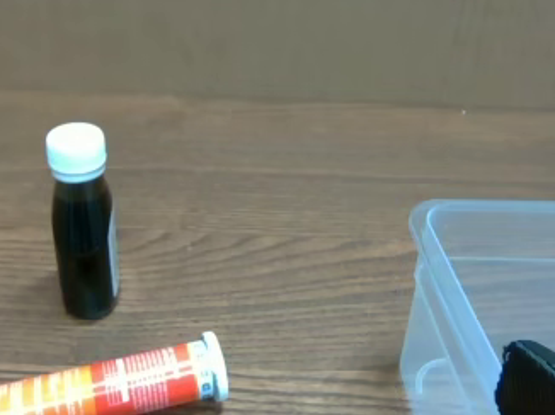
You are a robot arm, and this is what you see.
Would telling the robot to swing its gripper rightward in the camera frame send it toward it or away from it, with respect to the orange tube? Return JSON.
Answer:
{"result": "away from it"}
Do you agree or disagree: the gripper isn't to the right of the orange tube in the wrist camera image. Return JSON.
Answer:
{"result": "disagree"}
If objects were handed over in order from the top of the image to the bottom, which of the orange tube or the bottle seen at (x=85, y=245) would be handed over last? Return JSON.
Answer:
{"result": "the orange tube"}
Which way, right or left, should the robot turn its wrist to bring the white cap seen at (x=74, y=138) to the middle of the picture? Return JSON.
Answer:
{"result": "left"}
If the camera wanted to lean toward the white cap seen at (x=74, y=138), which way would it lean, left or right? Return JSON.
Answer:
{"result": "left"}
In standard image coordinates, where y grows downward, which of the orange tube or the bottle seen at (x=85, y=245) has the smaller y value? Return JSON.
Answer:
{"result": "the bottle"}
